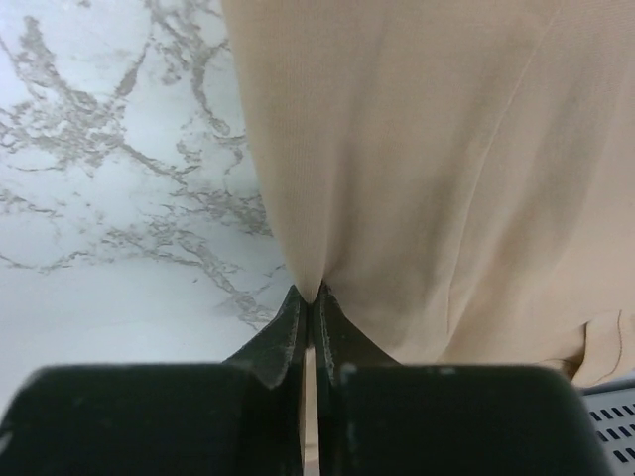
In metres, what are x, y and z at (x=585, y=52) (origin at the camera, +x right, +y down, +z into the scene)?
(0.074, -0.051, 0.105)

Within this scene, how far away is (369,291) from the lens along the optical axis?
5.84 inches

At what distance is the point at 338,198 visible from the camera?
0.12 meters

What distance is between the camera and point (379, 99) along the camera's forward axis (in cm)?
10.3

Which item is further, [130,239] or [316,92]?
[130,239]

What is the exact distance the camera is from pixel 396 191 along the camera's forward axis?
123mm

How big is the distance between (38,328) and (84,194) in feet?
0.21

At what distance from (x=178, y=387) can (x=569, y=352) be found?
25.9 centimetres

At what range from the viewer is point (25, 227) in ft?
0.36

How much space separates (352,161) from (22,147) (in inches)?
3.34

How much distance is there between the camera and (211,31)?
8.5cm

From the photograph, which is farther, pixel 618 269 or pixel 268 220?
pixel 618 269

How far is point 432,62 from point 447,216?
0.05 meters

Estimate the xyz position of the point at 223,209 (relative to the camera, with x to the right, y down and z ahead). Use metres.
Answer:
(-0.028, -0.009, 0.118)

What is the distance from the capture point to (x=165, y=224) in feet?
0.39

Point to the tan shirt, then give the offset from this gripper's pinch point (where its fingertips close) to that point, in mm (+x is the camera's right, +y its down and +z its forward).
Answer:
(446, 149), offset (41, -48, -32)

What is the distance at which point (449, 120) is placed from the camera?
111mm

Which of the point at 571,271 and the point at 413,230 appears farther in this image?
the point at 571,271
